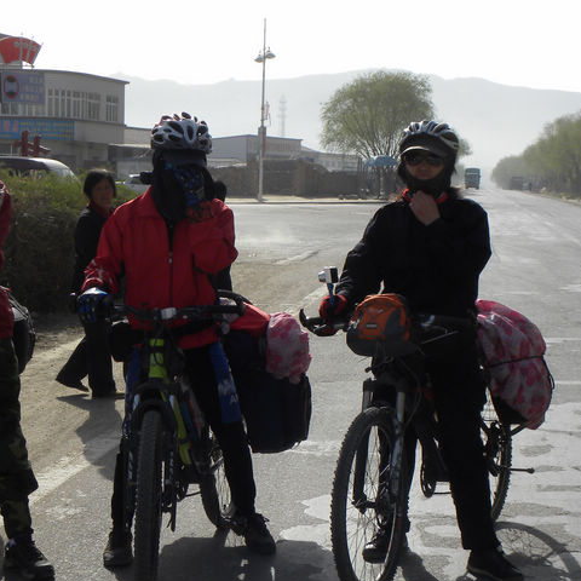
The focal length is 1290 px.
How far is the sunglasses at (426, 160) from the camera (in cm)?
458.0
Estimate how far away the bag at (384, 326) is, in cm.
441.0
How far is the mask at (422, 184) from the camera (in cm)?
459.0
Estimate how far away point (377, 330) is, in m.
4.338
